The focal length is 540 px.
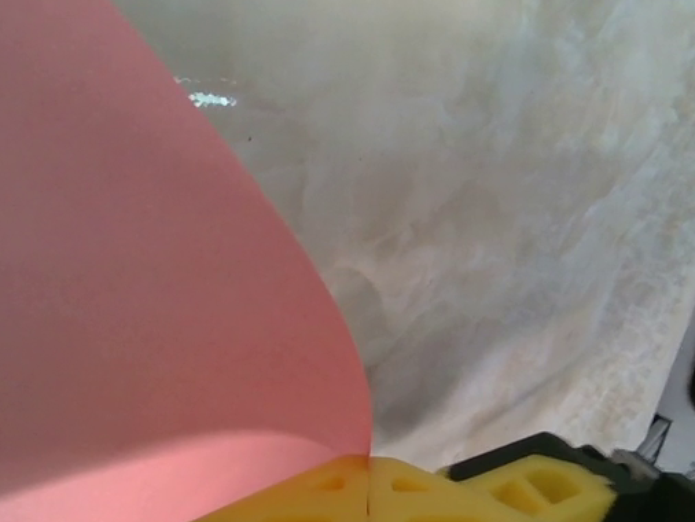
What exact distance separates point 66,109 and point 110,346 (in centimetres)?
4.1

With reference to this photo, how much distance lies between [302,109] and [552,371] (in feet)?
0.70

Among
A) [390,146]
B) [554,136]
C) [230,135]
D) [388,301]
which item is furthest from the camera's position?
[554,136]

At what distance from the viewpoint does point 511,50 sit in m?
0.16

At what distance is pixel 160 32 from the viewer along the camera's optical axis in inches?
3.51

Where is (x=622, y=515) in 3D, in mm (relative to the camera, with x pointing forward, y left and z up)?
(117, -63, -58)

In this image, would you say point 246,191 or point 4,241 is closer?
point 4,241

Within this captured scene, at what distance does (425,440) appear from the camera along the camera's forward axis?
0.20 metres

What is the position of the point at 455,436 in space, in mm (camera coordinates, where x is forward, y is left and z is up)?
(216, -44, -71)

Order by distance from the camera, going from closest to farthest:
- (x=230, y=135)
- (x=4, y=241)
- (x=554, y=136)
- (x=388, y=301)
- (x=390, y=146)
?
(x=4, y=241), (x=230, y=135), (x=390, y=146), (x=388, y=301), (x=554, y=136)

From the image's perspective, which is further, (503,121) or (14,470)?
(503,121)

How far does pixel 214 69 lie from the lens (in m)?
0.10

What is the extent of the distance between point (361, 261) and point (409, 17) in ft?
0.19

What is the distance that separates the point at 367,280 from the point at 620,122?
0.15 metres

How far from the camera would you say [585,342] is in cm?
29.2

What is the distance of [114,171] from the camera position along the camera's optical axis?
3.51 inches

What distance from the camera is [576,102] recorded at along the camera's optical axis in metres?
0.19

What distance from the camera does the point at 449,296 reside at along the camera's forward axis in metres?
0.18

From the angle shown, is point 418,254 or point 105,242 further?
point 418,254

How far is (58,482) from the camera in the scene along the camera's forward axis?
0.10 m

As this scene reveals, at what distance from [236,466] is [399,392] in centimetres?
6.4

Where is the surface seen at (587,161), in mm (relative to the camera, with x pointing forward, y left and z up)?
(216, -97, 40)

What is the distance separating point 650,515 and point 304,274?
0.10 meters
